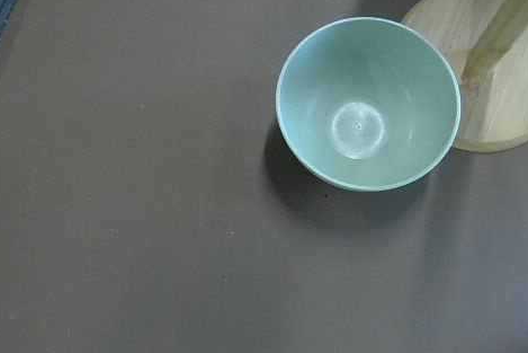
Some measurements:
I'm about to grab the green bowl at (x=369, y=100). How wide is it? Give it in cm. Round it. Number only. 13
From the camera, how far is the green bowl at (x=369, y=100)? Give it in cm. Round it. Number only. 42
